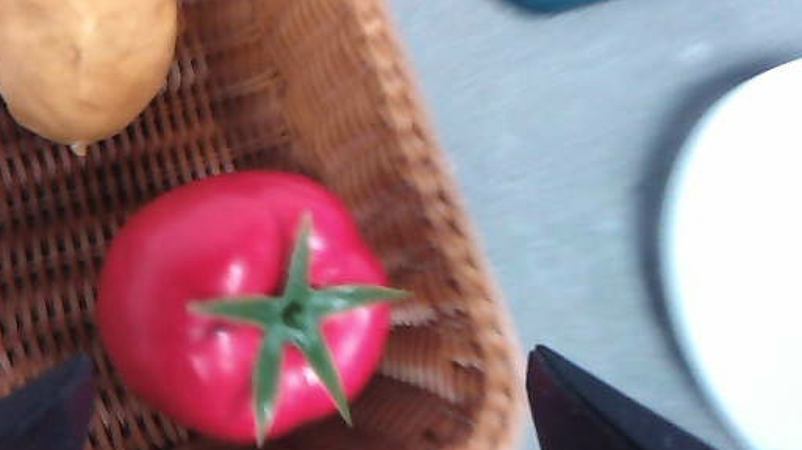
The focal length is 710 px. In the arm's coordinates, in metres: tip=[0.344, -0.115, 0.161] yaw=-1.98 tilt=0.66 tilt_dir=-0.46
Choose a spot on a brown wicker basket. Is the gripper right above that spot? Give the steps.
Brown wicker basket: at (418, 152)
Spot straight below the gripper: (306, 387)
Gap right in the picture ≈ 0.035 m
Gap up in the picture ≈ 0.070 m
Picture right, in the arm's axes = (cos(yaw), sin(yaw)) = (cos(-1.98), sin(-1.98)) = (-0.398, -0.917)
Picture up, in the arm's axes = (-sin(yaw), cos(yaw)) = (0.917, -0.398)
Move = gap right × picture right + gap up × picture up = 0.035 × (-0.398, -0.917) + 0.070 × (0.917, -0.398) = (0.050, -0.060) m
Goal = tip + move = (0.344, -0.115) + (0.050, -0.060) = (0.394, -0.175) m
Distance to move = √(0.050² + (-0.060)²) = 0.078 m
Lined up (within 0.02 m)? 0.078 ≥ 0.02, so no
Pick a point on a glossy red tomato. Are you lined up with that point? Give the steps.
Glossy red tomato: at (246, 302)
Spot straight below the gripper: (306, 387)
Gap right in the picture ≈ -0.015 m
Gap up in the picture ≈ 0.021 m
Picture right, in the arm's axes = (cos(yaw), sin(yaw)) = (cos(-1.98), sin(-1.98)) = (-0.398, -0.917)
Picture up, in the arm's axes = (-sin(yaw), cos(yaw)) = (0.917, -0.398)
Move = gap right × picture right + gap up × picture up = -0.015 × (-0.398, -0.917) + 0.021 × (0.917, -0.398) = (0.025, 0.005) m
Goal = tip + move = (0.344, -0.115) + (0.025, 0.005) = (0.369, -0.110) m
Distance to move = √(0.025² + 0.005²) = 0.025 m
Lined up (within 0.02 m)? 0.025 ≥ 0.02, so no
